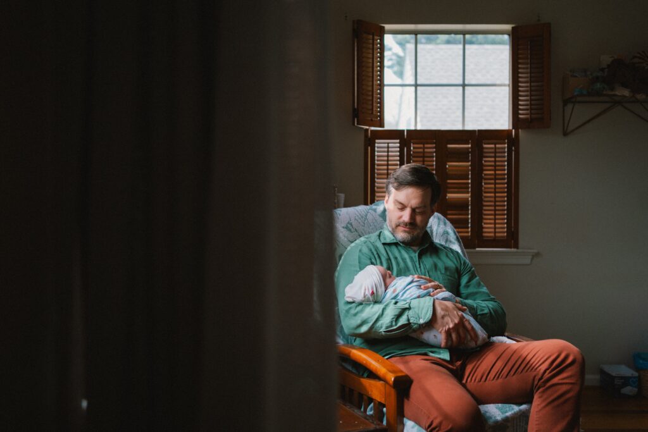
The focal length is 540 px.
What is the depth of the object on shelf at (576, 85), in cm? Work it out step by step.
Opposite edges: (562, 84), (589, 83)
Actual span ≈ 16.3 cm
Span in the image = √((589 − 562)² + (84 − 83)²) = 27 px
Depth = focal length × actual span ÷ span in the image = 540 × 16.3 ÷ 27 = 326.0 cm
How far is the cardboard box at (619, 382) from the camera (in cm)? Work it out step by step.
Opposite edges: (600, 380), (638, 380)
Actual span ≈ 22.8 cm
Span in the image = 638 − 600 = 38 px
Depth = focal length × actual span ÷ span in the image = 540 × 22.8 ÷ 38 = 324.0 cm
